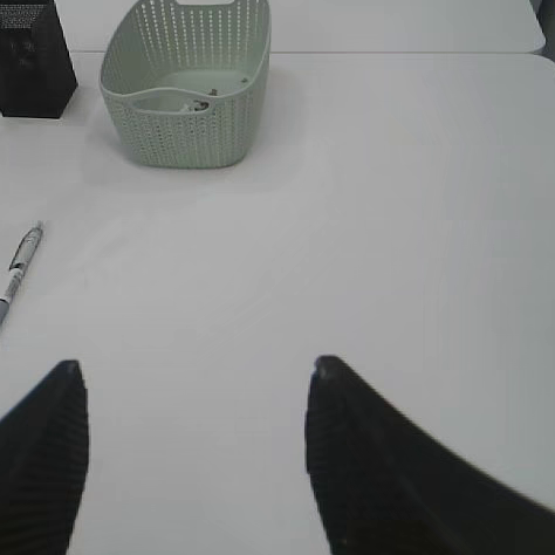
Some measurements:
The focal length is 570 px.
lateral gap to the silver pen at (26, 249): Left: 14 cm
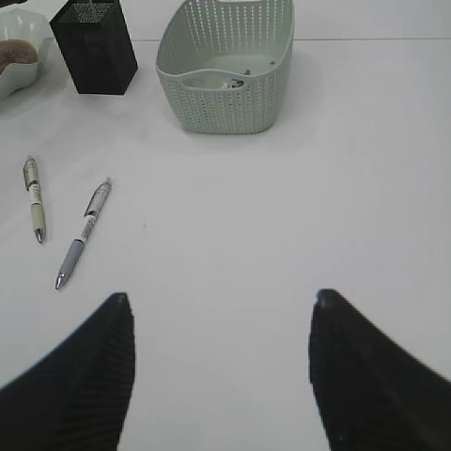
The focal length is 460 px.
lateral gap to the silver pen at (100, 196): Left: 13 cm
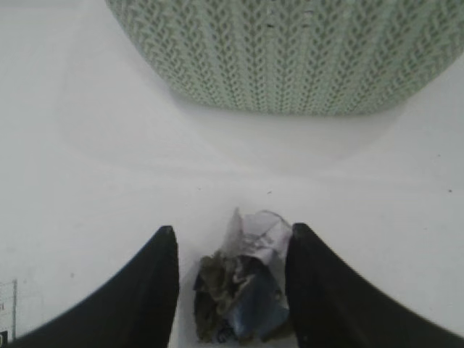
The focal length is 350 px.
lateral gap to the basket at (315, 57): Right: 3 cm
